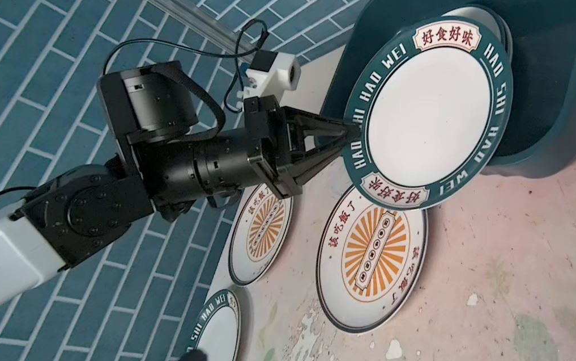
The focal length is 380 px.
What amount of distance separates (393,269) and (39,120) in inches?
24.74

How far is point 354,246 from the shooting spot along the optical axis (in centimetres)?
48.7

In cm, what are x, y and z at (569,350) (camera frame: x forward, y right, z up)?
(24.8, 20.5, -11.9)

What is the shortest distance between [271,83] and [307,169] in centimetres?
9.8

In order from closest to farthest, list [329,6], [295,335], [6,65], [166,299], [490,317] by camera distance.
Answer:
[490,317] → [295,335] → [329,6] → [6,65] → [166,299]

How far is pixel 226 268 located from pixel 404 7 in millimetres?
535

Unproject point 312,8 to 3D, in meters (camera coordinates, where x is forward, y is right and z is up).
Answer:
(0.714, 0.051, 0.302)

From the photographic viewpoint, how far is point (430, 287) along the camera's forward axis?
374 millimetres

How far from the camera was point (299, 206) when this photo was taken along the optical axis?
0.64m

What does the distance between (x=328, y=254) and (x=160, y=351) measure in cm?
44.9

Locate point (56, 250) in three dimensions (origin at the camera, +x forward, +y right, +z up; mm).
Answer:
(351, -165, -47)

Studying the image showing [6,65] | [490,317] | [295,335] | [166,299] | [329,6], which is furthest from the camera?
[166,299]

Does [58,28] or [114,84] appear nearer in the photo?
[114,84]

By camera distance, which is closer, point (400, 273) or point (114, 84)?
point (114, 84)

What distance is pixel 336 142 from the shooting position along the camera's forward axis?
377 millimetres

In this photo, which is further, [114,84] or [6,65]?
[6,65]

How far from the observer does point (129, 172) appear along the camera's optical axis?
0.37m

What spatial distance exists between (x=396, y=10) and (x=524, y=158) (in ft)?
1.16

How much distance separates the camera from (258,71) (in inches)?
16.42

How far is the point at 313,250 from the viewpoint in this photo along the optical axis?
566 millimetres

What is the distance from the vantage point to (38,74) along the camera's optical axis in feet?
2.45

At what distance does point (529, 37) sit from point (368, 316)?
33.6cm

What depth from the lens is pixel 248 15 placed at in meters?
0.81
